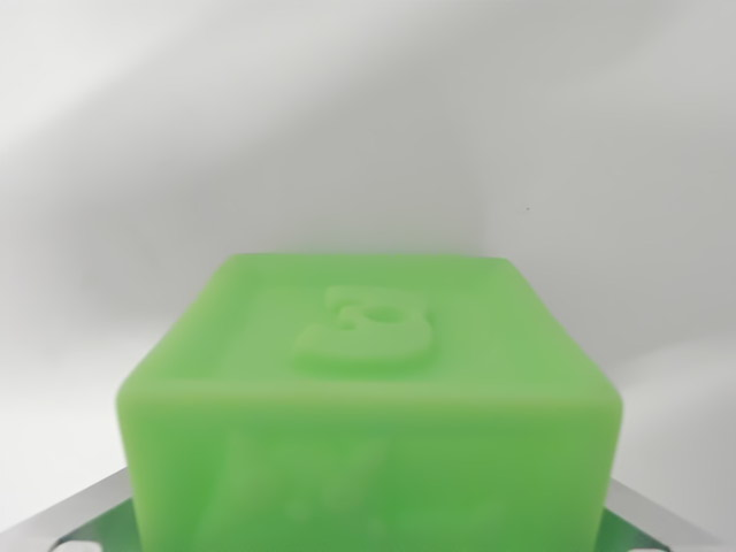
Depth to the surface at (477,407), please. Looks like 0.071 m.
Depth to the surface at (181,196), please. Looks like 0.117 m.
Depth to the surface at (321,449), please. Looks like 0.072 m.
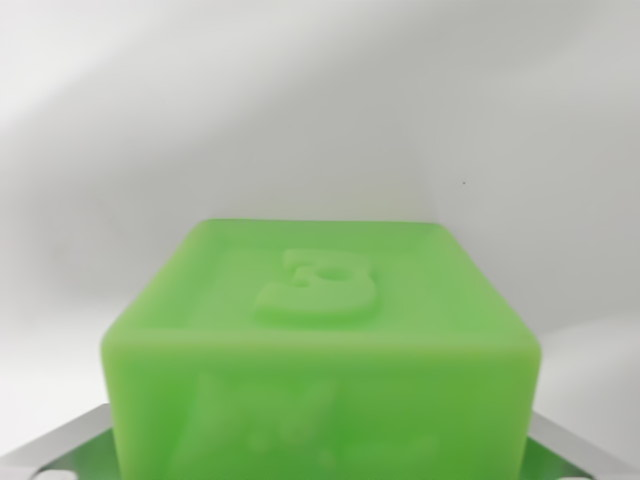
Depth to the surface at (25,348), please. Looks like 0.123 m.
Depth to the surface at (433,230), please. Looks like 0.110 m.
Depth to the surface at (461,140), please. Looks like 0.108 m.
